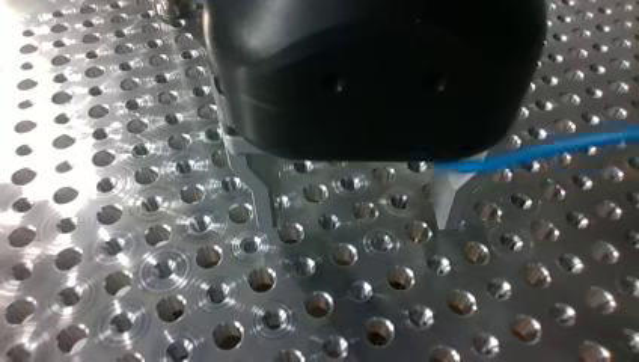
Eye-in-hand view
(1) Camera distance of the point at (35, 97)?
Solution: 19.9cm
(2) Compute the depth of the point at (5, 216) in camera coordinates.
Solution: 16.1cm
(3) how far away is the point at (59, 76) from the camera in this shot
Solution: 20.9cm
(4) Answer this for the image: the point at (73, 275) closer to the camera than the point at (553, 104)?
Solution: yes
(5) Work out how far the point at (174, 269) is from the camera's viewpoint.
Solution: 15.1cm
(6) What's the z-distance of the point at (451, 309) from the camera?
Solution: 14.7cm
(7) What is the direct line distance between the point at (59, 76) and the point at (5, 216)?
Solution: 7.8cm
